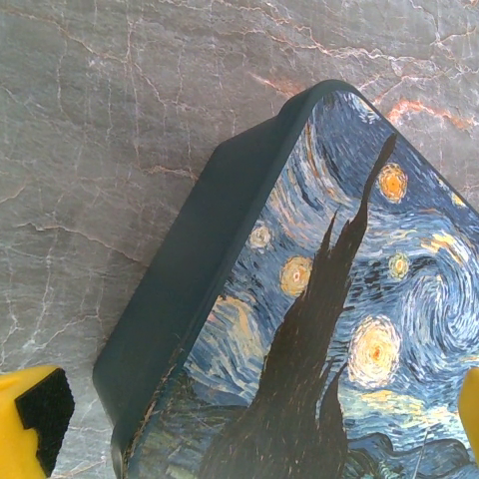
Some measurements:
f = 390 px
Is the starry night box seen at <324, 291> within 0.009 metres of the gripper's line of approach? Reply YES or NO.
NO
What is the projected distance from the fingertips to the starry night box seen at <324, 291> along the approach direction, in meters? Answer in a sentence.
The along-axis distance from the fingertips to the starry night box seen at <324, 291> works out to 0.028 metres.
